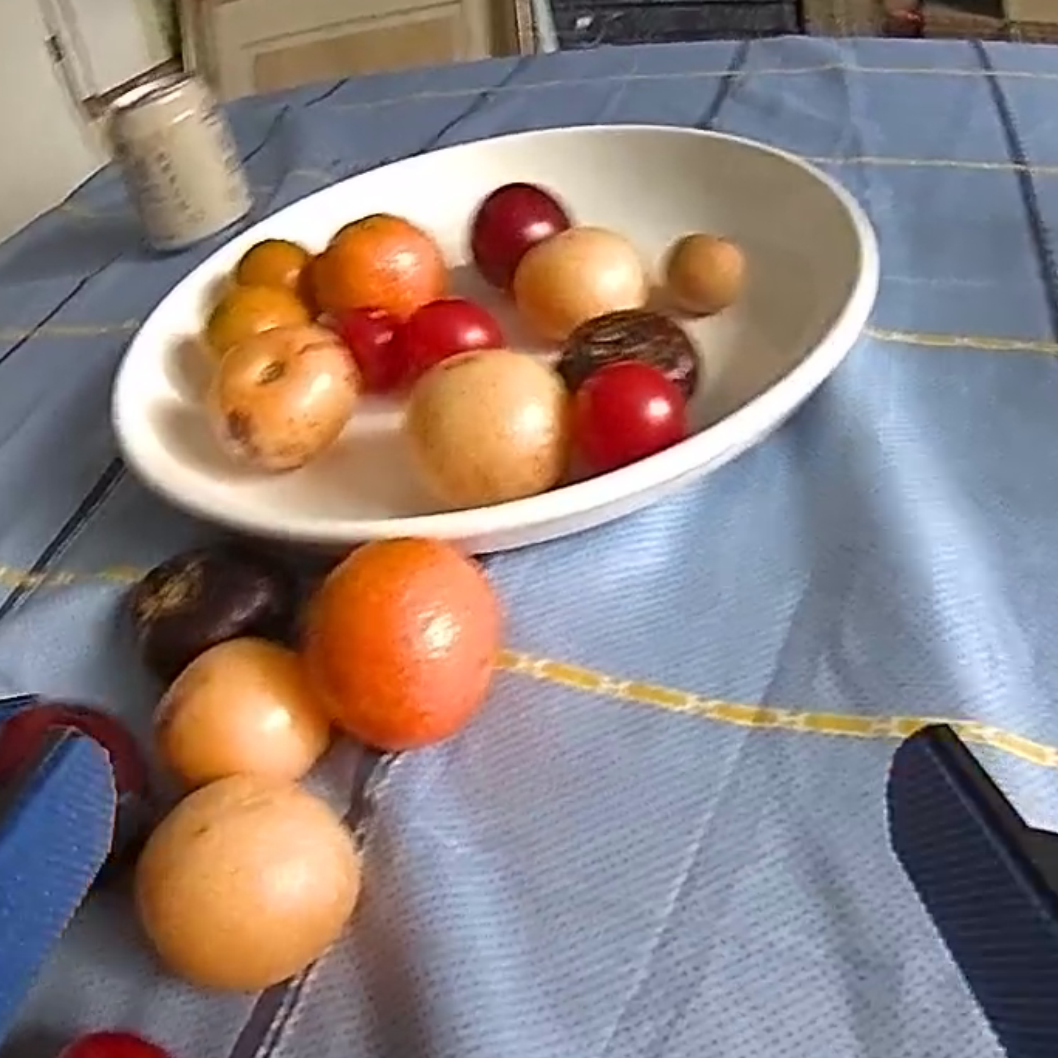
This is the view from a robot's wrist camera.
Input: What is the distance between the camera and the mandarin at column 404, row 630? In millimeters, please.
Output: 191 millimeters
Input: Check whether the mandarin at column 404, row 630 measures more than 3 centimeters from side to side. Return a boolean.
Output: True
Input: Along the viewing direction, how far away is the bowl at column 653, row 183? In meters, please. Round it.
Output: 0.38 meters
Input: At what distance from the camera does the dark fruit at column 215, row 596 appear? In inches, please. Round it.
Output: 9 inches
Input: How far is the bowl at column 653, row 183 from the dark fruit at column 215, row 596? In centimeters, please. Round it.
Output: 25 centimeters
